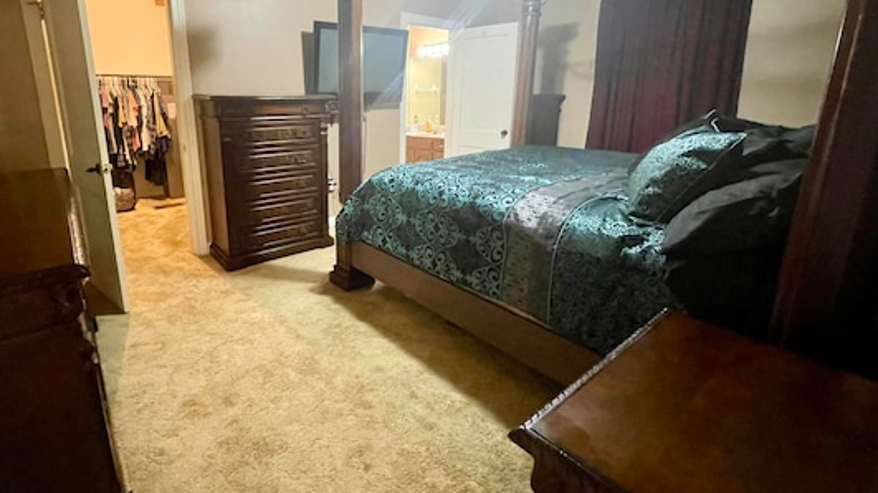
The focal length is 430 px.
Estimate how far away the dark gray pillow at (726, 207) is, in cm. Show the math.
Edge pixels: (660, 251), (806, 160)
Actual size ≈ 47.1 cm
Apparent size = √((806 - 660)² + (251 - 160)²) = 172 px
Depth = focal length · actual size / apparent size = 430 · 47.1 / 172 = 117.8 cm
